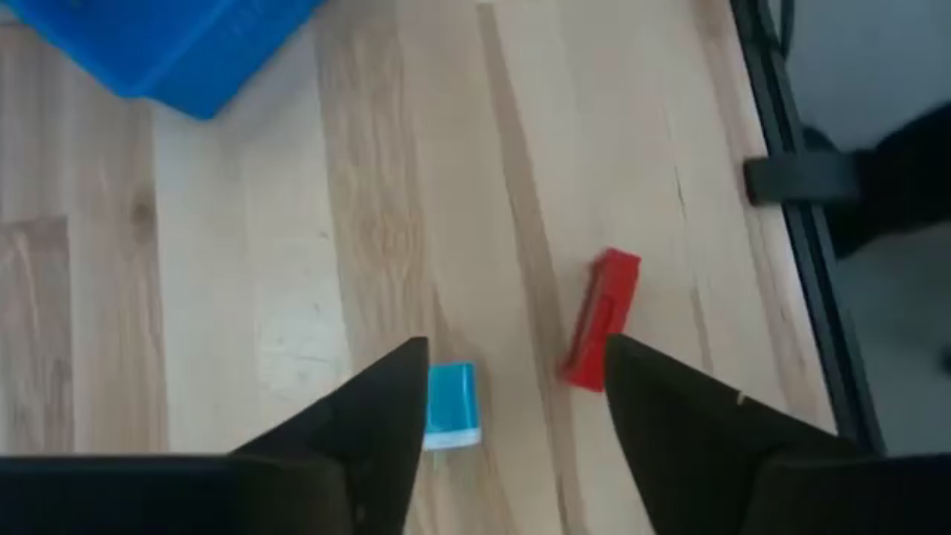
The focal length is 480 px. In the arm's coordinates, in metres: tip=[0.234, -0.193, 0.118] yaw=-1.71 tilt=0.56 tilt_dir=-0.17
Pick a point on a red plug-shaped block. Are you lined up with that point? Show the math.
Red plug-shaped block: pixel (615, 268)
Going straight down, the gripper lands at: (495, 367)
Offset right in the image: about 0.051 m
Offset up in the image: about 0.041 m
Image right, in the arm's axes = (cos(yaw), sin(yaw)) = (cos(-1.71), sin(-1.71)) = (-0.139, -0.990)
Image up, in the arm's axes = (-sin(yaw), cos(yaw)) = (0.990, -0.139)
Move = offset right * image right + offset up * image up = 0.051 * (-0.139, -0.990) + 0.041 * (0.990, -0.139) = (0.034, -0.056) m
New position = tip + move = (0.234, -0.193) + (0.034, -0.056) = (0.268, -0.249) m
Length of the move = sqrt(0.034^2 + (-0.056)^2) = 0.066 m
Lined up (within 0.02 m)? 0.066 >= 0.02, so no
